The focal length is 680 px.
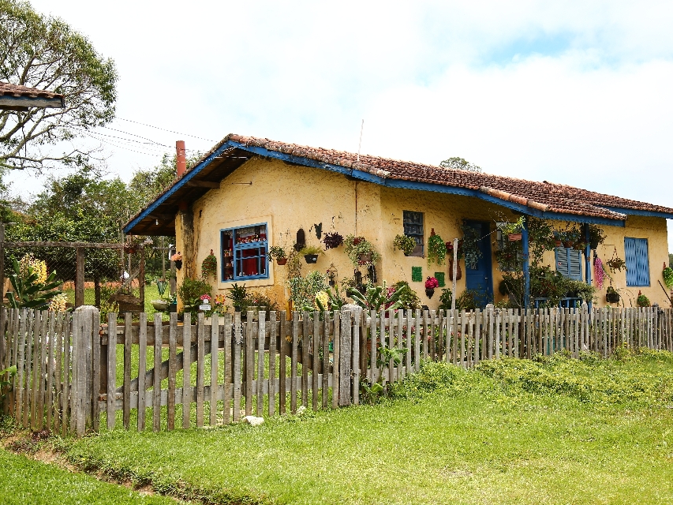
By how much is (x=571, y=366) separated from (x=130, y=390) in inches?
253

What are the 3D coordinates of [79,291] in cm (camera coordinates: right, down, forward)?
(-467, 71, 1245)

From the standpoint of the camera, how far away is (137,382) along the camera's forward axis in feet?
20.2

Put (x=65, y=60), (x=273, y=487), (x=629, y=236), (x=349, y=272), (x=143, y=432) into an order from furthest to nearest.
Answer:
(x=65, y=60) → (x=629, y=236) → (x=349, y=272) → (x=143, y=432) → (x=273, y=487)

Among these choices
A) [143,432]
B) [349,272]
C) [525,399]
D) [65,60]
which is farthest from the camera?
[65,60]

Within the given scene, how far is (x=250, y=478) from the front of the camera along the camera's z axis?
186 inches

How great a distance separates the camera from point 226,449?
5.56 metres

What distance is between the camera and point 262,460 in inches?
205

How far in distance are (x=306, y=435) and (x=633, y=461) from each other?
2.72m

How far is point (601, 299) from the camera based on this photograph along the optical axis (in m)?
16.6

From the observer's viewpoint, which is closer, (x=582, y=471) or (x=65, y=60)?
(x=582, y=471)

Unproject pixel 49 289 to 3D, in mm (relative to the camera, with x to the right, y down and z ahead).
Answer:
(-3342, 427, 7985)

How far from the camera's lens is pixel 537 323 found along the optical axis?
10.5m

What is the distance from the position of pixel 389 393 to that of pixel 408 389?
0.23 metres

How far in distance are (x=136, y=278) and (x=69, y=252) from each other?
27.8 feet

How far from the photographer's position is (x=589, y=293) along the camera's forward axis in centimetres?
1397

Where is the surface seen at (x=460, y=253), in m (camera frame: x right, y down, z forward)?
(2.51, 0.02, 13.69)

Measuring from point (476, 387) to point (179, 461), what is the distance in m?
3.94

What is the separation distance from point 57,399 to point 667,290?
57.4 feet

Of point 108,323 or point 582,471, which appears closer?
point 582,471

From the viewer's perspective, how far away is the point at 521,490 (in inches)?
178

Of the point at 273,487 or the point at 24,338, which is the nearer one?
the point at 273,487

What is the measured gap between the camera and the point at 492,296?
47.1 feet
